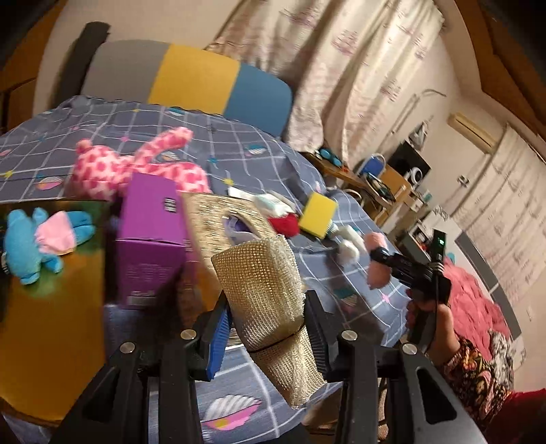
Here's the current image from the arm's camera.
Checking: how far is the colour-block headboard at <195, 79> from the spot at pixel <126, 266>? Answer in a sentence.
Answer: A straight line from the colour-block headboard at <195, 79> to the spot at pixel <126, 266> would be 38.0 inches long.
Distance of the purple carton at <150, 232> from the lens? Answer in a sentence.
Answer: The camera sees the purple carton at <150, 232> at a depth of 5.9 inches.
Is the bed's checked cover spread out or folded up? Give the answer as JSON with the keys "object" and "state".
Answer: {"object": "checked bed cover", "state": "spread out"}
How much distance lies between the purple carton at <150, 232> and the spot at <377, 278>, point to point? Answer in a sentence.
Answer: The real-world distance between the purple carton at <150, 232> and the spot at <377, 278> is approximately 14.4 inches.
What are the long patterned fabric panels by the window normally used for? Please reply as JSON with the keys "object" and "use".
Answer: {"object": "curtains", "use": "covering a window to block light and give privacy"}
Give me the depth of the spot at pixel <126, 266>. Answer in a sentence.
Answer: The spot at pixel <126, 266> lies at roughly 5.9 inches from the camera.
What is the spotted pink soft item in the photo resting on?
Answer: It is resting on the bed, on top of the checked bedspread.
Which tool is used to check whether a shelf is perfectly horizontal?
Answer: A spirit level
